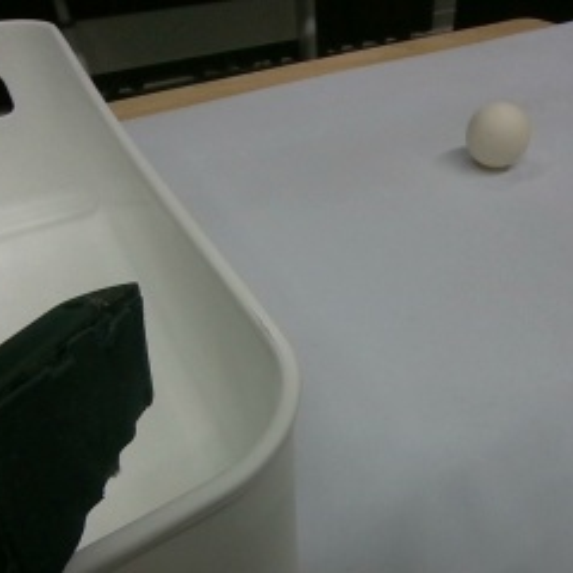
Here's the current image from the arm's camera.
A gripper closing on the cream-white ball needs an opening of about 38 mm.
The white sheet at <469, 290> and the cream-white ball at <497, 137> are 120 mm apart.
